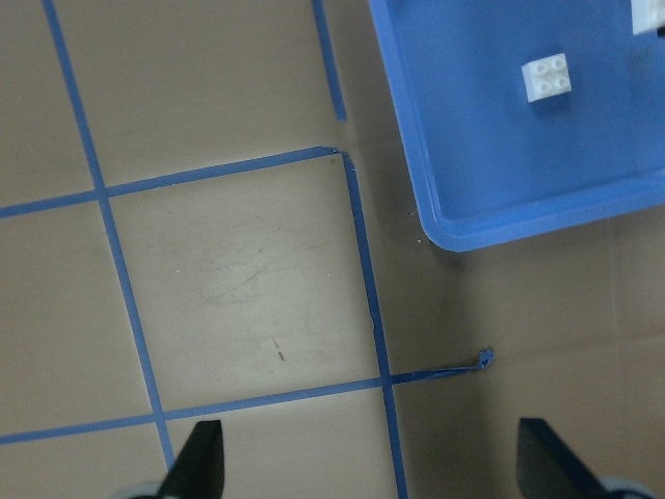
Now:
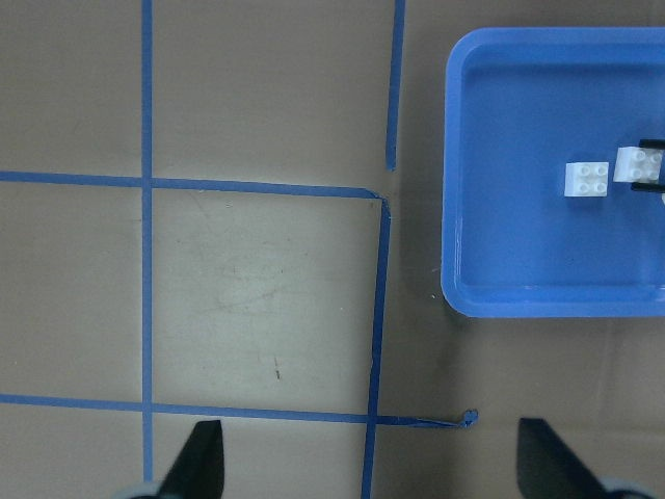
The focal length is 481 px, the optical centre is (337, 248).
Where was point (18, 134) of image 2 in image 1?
out of view
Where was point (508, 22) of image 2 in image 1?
out of view
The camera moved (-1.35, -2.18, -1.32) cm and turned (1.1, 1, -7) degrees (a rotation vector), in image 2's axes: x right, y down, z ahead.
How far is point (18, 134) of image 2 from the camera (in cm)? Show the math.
In image 1: out of view, so can't triangulate
Estimated depth: about 47.4 cm
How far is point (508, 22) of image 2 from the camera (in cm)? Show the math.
In image 1: out of view, so can't triangulate
Estimated depth: about 45.3 cm
